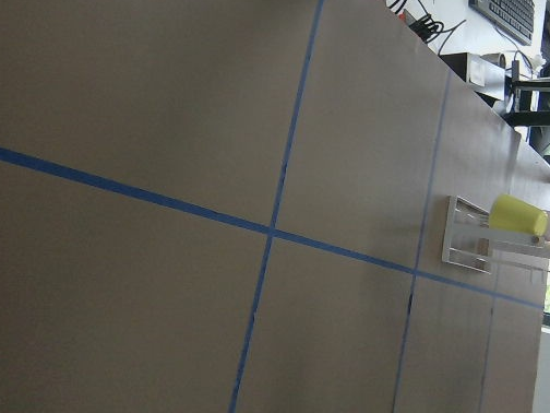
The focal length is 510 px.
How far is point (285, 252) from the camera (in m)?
0.669
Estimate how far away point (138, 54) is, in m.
0.504
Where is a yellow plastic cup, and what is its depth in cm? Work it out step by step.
Pixel: (512, 215)
Edges: (516, 231), (521, 201)
Size in the image = sqrt((521 - 516)**2 + (231 - 201)**2) = 30 px
Physical size ~ 5.7 cm
Depth = focal length * physical size / size in the image = 510 * 5.7 / 30 = 96.9 cm
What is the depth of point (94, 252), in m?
0.478
